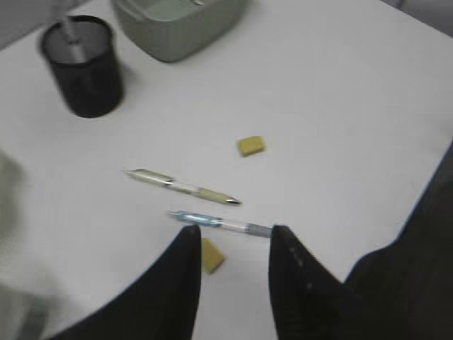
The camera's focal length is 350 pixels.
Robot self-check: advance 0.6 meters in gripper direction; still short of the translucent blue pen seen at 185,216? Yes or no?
no

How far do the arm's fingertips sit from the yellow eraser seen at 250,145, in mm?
325 millimeters

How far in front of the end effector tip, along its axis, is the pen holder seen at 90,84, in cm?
31.8 centimeters

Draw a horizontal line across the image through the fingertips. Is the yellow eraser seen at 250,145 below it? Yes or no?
no

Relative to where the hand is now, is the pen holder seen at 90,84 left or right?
left

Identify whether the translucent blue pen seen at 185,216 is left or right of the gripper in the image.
left

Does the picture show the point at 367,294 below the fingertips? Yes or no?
yes

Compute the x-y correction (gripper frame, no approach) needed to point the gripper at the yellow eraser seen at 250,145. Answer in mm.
right: 27 millimeters, down: 72 millimeters

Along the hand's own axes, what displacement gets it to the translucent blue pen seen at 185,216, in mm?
left: 52 millimeters, down: 135 millimeters, forward: 250 millimeters

